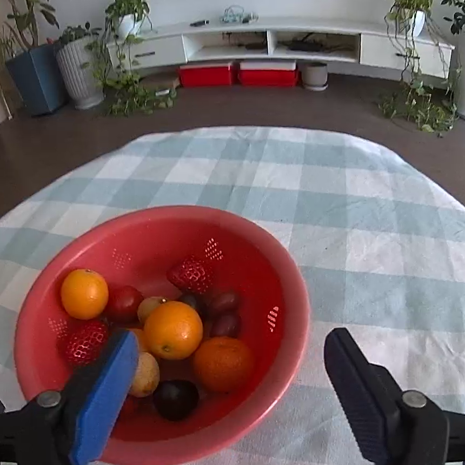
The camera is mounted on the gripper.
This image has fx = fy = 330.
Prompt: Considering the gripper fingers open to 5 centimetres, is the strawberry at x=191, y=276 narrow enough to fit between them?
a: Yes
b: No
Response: a

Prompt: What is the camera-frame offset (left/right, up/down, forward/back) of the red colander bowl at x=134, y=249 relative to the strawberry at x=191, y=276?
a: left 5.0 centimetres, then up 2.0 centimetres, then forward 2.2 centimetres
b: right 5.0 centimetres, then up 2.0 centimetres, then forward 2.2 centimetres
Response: a

